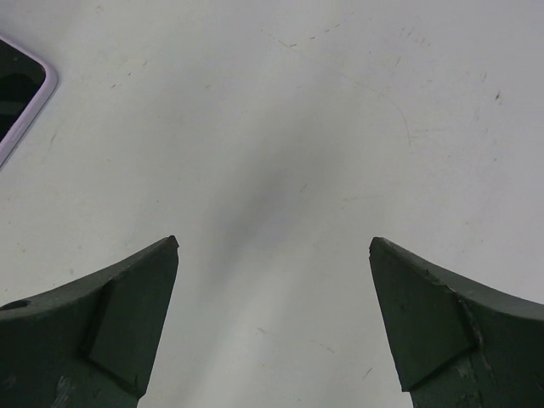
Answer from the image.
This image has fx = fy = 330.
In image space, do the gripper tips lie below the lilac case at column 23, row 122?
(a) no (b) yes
b

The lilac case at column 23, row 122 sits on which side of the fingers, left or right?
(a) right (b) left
b

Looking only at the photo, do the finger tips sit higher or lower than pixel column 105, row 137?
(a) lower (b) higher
a

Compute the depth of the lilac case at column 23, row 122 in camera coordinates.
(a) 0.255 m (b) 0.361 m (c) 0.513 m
a

